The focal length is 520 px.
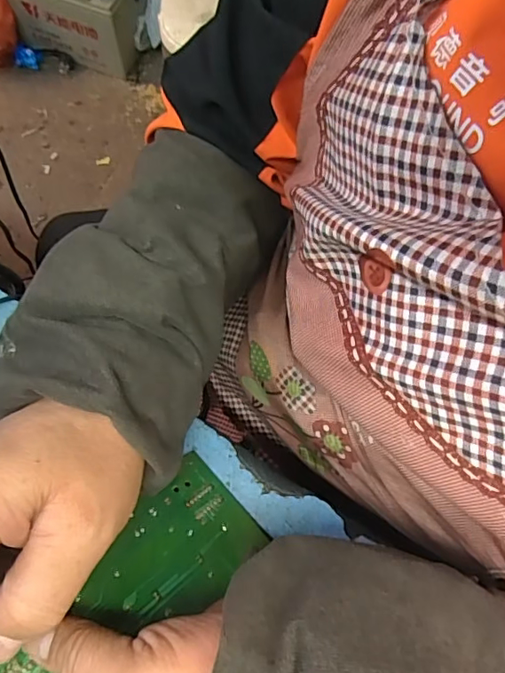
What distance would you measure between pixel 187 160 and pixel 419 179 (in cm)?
16.5

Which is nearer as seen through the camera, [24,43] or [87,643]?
[87,643]

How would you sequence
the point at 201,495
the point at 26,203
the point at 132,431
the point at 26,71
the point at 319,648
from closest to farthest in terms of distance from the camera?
the point at 319,648 < the point at 132,431 < the point at 201,495 < the point at 26,203 < the point at 26,71

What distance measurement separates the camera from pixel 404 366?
20.0 centimetres

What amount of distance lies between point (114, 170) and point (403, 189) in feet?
4.390

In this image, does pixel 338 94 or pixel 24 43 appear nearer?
pixel 338 94

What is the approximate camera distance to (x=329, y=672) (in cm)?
18.5

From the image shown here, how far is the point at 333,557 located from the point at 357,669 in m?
0.048

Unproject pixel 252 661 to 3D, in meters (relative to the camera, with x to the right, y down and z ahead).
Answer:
(-0.001, 0.116, 0.182)

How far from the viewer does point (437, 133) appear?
173mm

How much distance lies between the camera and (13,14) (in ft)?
4.644

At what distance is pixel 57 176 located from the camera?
1.368m

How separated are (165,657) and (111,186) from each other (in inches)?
53.18

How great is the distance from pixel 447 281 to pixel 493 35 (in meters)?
0.076

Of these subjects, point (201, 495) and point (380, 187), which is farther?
point (201, 495)

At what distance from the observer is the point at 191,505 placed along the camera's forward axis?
27.8 cm

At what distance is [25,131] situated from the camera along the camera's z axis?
141.4 cm

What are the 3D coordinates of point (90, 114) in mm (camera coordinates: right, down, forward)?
(-456, -614, 1440)

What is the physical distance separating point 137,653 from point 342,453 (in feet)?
0.532

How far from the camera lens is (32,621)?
18.2cm

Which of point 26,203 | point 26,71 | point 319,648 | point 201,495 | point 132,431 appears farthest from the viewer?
point 26,71

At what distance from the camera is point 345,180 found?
231 mm

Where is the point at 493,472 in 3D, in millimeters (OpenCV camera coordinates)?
(84, 49, 190)
